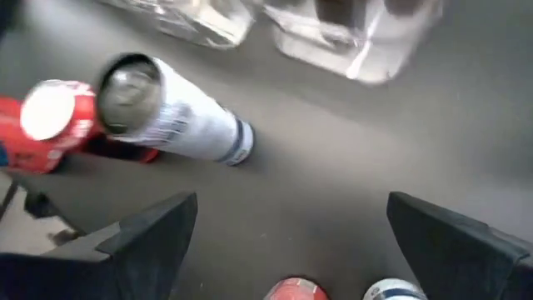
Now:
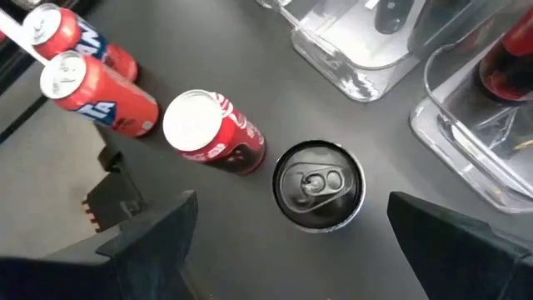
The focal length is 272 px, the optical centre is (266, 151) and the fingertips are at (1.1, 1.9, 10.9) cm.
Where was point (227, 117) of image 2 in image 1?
[81, 95]
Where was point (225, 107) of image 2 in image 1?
[75, 87]
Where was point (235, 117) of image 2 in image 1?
[92, 93]
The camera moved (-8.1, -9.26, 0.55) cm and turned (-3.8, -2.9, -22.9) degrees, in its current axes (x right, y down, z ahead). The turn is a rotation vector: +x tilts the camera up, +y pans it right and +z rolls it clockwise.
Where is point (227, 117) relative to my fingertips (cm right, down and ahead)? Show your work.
In image 1: (81, 95)
Lens distortion: small
With the camera's turn undone = (81, 95) rotated by (3.8, 2.9, 22.9) degrees = (135, 13)
Shift in y = 13 - 117 = -104 px
Pixels from centre = 13 - 151 = -138 px
Depth = (focal length × move down - pixels from centre × move ahead) / shift = (272 × (-9.26) - (-138) × 0.55) / (-104) = (-2518.72 - (-75.9)) / (-104) = -2442.82 / (-104) = 23.5 cm
Right of the camera = (x - centre x) × depth / focal length = (227 - 266) × 23.5 / 272 = -3.4 cm
Down from the camera = (y - centre y) × depth / focal length = (117 - 151) × 23.5 / 272 = -2.9 cm
Offset = (right, down, depth) - fingertips = (-3.4, -2.9, 23.5) - (1.1, 1.9, 10.9) = (-4.5, -4.8, 12.6) cm
Between the fingers? no
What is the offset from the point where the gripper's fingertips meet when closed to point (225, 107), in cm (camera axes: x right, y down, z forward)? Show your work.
In image 1: (75, 87)
Lens distortion: small
With the camera's turn undone = (75, 87) rotated by (3.8, 2.9, 22.9) degrees = (133, 3)
Shift in y = 3 - 107 = -104 px
Pixels from centre = 3 - 151 = -148 px
Depth = (focal length × move down - pixels from centre × move ahead) / shift = (272 × (-9.26) - (-148) × 0.55) / (-104) = (-2518.72 - (-81.4)) / (-104) = -2437.32 / (-104) = 23.4 cm
Right of the camera = (x - centre x) × depth / focal length = (225 - 266) × 23.4 / 272 = -3.5 cm
Down from the camera = (y - centre y) × depth / focal length = (107 - 151) × 23.4 / 272 = -3.8 cm
Offset = (right, down, depth) - fingertips = (-3.5, -3.8, 23.4) - (1.1, 1.9, 10.9) = (-4.6, -5.7, 12.5) cm
Between the fingers? no
